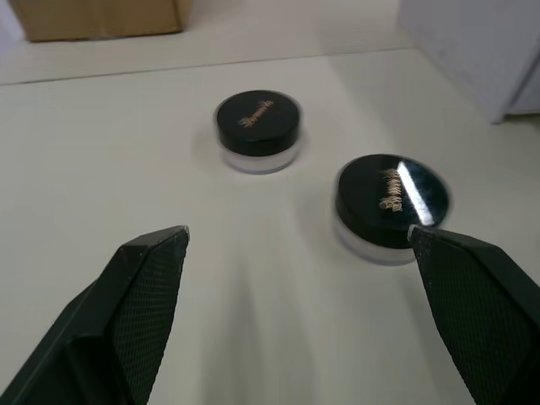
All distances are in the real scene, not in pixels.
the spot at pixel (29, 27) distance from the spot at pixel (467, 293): 437 millimetres
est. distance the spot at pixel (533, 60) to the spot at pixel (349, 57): 146 millimetres
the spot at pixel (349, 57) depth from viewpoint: 304 millimetres
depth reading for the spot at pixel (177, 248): 91 millimetres
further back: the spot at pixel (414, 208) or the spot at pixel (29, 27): The spot at pixel (29, 27)
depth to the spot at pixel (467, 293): 73 millimetres
